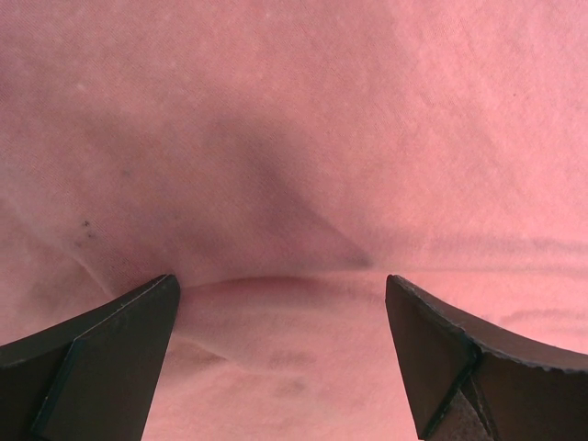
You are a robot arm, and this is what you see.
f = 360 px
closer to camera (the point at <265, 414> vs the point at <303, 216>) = the point at <303, 216>
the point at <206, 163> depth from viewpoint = 0.136m
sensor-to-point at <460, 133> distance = 0.160m
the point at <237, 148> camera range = 0.137m
